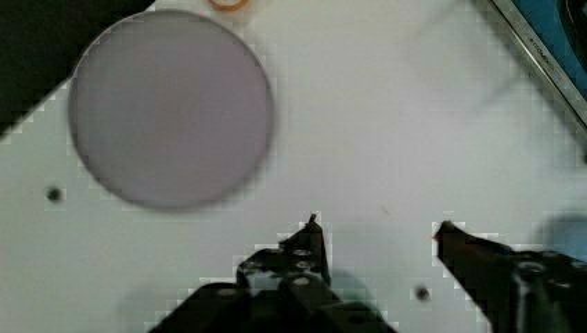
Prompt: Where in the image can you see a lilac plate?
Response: (169, 107)

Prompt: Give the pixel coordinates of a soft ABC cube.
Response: This image doesn't seem to have a soft ABC cube in it.

